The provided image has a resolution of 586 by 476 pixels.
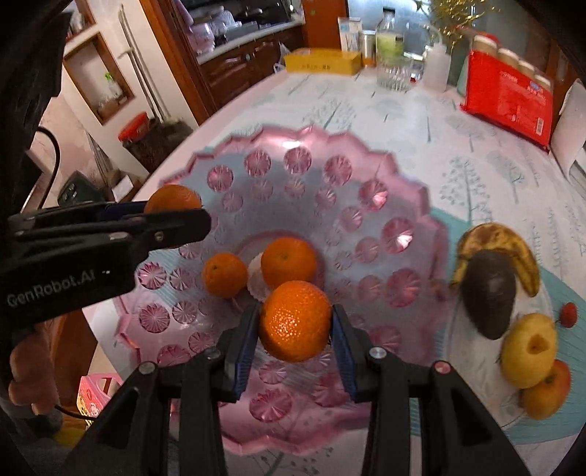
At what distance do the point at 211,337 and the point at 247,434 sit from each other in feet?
0.311

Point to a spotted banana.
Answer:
(502, 242)

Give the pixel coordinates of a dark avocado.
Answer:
(489, 293)

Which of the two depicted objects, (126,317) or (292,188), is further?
(292,188)

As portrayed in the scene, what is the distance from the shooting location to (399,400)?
0.051 meters

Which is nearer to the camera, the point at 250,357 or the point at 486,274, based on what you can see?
the point at 250,357

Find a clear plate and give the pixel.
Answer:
[546, 297]

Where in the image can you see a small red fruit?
(567, 314)

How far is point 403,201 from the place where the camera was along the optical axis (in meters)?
0.159

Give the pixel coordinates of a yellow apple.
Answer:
(527, 348)

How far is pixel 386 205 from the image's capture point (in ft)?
0.566

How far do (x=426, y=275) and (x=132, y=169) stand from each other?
5.282 ft

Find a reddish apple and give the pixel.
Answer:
(548, 390)

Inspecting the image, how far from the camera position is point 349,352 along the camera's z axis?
78mm

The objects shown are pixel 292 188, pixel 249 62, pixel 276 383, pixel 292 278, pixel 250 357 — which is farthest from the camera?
pixel 249 62

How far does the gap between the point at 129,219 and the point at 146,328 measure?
0.119 metres

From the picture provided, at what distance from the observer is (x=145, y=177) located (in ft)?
3.911

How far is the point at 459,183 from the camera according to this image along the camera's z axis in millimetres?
228

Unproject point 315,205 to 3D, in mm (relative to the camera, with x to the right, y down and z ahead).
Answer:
(22, -46, 218)

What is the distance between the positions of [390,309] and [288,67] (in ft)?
1.993

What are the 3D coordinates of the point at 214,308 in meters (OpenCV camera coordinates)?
(-0.074, 0.052, 0.196)

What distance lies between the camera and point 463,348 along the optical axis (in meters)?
0.151

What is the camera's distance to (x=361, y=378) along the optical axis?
6.6 cm
